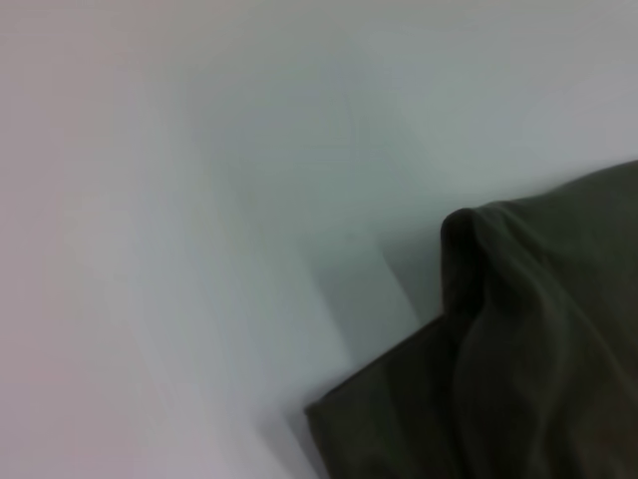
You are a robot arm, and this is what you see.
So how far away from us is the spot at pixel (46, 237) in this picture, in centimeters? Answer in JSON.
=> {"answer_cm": 21.3}
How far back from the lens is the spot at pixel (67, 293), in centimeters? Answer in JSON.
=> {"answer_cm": 20.4}
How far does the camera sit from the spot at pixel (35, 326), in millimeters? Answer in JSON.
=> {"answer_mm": 196}
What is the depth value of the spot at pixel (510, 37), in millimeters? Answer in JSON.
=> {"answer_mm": 353}
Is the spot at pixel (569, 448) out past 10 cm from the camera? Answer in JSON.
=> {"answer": true}
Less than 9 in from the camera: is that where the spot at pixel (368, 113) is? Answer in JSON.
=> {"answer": false}
